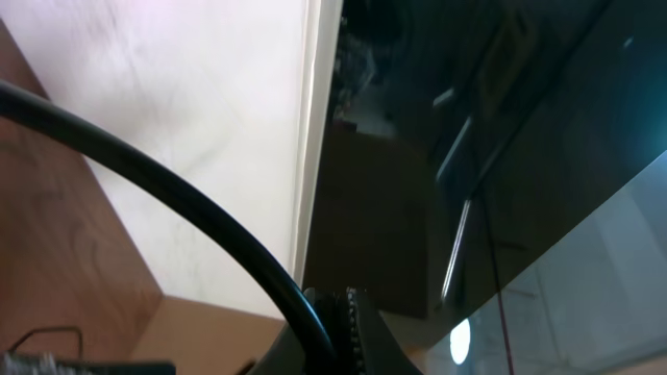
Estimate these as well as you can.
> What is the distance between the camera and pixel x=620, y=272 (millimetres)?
1299 mm.
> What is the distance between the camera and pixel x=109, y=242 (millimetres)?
672 mm.
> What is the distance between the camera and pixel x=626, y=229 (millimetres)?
1269 mm.
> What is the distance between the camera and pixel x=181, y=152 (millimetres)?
506 mm.
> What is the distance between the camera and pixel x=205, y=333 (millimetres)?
919 mm.
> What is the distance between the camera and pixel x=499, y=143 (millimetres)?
560 mm.
